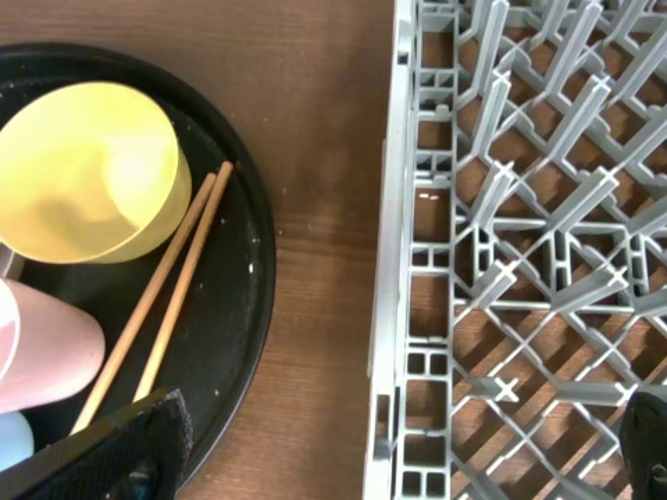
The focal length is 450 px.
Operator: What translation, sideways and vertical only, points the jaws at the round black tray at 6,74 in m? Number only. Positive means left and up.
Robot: [+0.302, +0.051]
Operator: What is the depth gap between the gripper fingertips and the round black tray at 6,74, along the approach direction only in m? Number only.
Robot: 0.291
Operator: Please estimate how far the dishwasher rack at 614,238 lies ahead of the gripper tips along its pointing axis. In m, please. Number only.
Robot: 0.207
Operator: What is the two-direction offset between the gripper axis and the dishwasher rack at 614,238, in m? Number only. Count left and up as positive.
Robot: [-0.144, -0.048]
